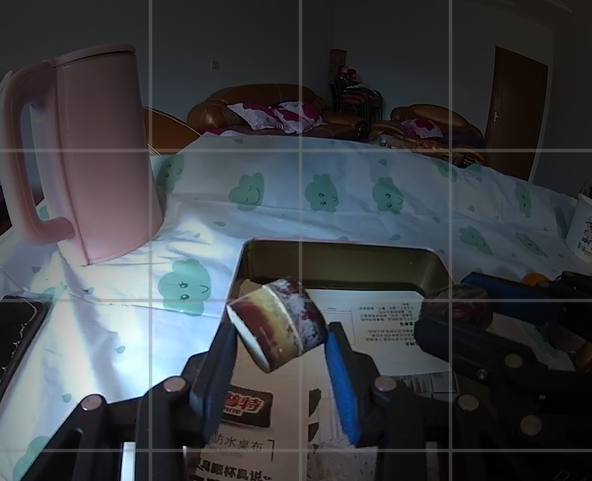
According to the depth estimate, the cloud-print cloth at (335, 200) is 14.5 in from the camera.
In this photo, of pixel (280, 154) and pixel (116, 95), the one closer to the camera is pixel (116, 95).
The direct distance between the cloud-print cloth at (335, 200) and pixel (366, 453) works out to 11.9 in.
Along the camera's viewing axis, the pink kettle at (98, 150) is 8.1 in out.
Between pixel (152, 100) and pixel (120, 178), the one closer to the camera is pixel (120, 178).
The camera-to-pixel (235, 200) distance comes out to 13.9 in.
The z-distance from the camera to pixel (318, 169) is 15.1 in.
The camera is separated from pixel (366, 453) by 4.5 in.
